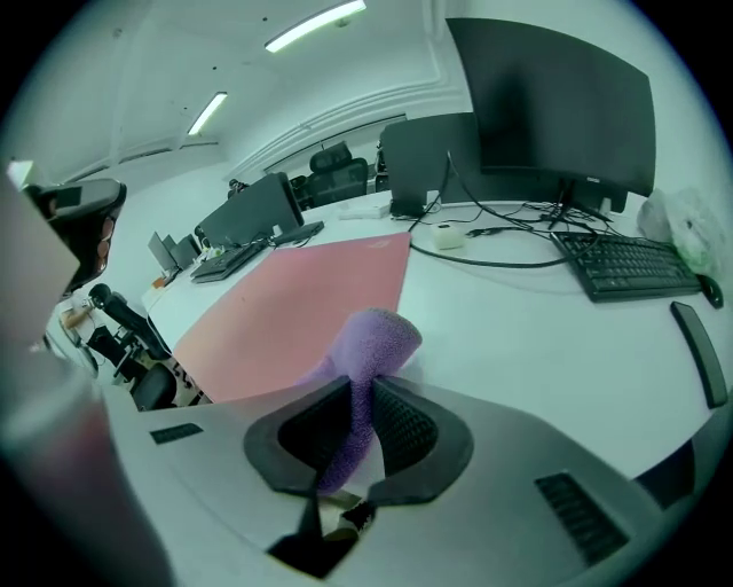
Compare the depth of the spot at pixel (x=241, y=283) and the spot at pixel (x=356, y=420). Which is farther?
the spot at pixel (x=241, y=283)

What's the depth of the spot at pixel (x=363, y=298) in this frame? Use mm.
232 millimeters

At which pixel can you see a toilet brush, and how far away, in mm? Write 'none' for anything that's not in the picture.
none

